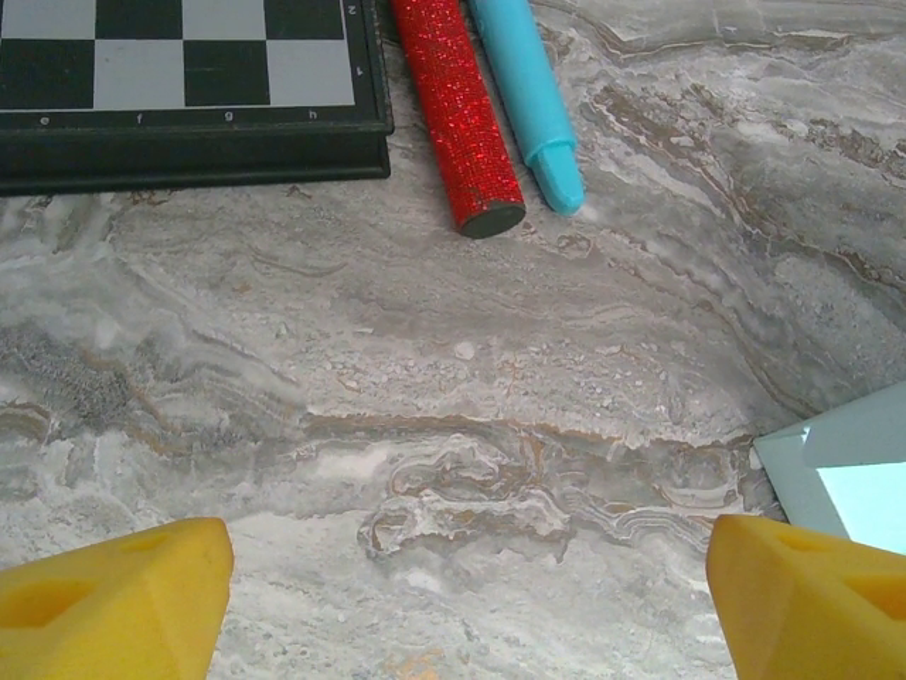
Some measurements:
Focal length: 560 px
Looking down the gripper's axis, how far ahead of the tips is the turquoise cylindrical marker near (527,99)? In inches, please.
The turquoise cylindrical marker near (527,99): 11 in.
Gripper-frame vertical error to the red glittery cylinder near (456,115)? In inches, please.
It's 2 in up.
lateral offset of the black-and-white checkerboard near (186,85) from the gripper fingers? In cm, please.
Approximately 14 cm left.
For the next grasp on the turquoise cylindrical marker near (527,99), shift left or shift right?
It's right for the turquoise cylindrical marker near (527,99).
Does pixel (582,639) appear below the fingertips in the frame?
Yes.
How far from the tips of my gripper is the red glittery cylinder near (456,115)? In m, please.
The gap is 0.26 m.
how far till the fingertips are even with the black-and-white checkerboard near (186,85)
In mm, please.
About 225 mm, forward only.
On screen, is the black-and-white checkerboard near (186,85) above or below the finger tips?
In the frame, the black-and-white checkerboard near (186,85) is above the finger tips.
